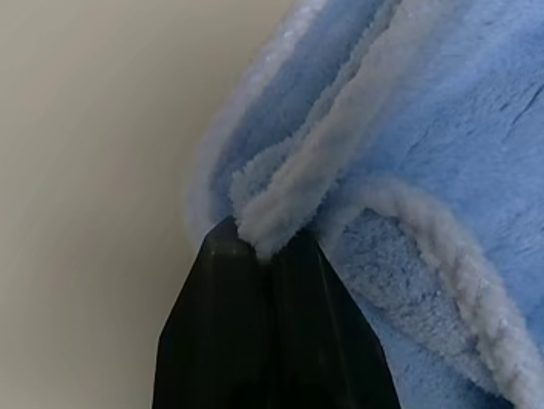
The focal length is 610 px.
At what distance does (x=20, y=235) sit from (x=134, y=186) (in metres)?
0.042

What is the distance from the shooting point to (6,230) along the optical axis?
0.189m

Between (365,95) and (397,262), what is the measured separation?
3.6 cm

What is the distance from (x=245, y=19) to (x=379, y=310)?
9.5cm

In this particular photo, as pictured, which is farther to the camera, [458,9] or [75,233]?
[75,233]

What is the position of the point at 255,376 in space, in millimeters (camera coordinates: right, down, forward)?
(-2, 22, 79)

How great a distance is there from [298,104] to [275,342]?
2.48 inches

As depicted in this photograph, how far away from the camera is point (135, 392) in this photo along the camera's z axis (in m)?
0.175

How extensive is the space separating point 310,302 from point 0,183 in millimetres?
139

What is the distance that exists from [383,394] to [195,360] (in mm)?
24

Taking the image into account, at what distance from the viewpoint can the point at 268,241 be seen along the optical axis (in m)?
0.106

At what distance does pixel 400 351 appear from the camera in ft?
0.440

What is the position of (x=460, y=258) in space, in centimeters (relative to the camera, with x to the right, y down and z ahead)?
(3.7, 1.1, 12.8)

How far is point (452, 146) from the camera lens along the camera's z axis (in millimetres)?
138

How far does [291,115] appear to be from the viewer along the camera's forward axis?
0.443 ft

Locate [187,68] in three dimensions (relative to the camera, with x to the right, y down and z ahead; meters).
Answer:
(-0.026, -0.041, 0.181)

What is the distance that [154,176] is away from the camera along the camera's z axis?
18.0 cm

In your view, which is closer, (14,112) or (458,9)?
(458,9)

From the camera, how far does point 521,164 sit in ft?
0.453

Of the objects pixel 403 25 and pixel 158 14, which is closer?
pixel 403 25

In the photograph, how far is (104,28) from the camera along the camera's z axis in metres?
0.188
